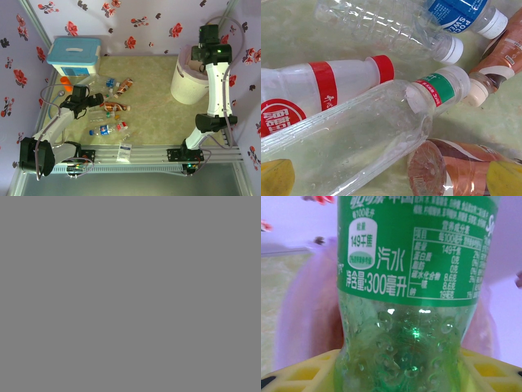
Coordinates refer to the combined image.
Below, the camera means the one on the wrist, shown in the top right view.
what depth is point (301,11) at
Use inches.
7.6 in.
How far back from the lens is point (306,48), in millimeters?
190 mm.
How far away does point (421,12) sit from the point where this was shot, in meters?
0.191 m.
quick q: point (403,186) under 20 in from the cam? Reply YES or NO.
YES.
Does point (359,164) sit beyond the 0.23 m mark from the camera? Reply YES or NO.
NO.
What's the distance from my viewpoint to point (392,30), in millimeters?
177 mm.
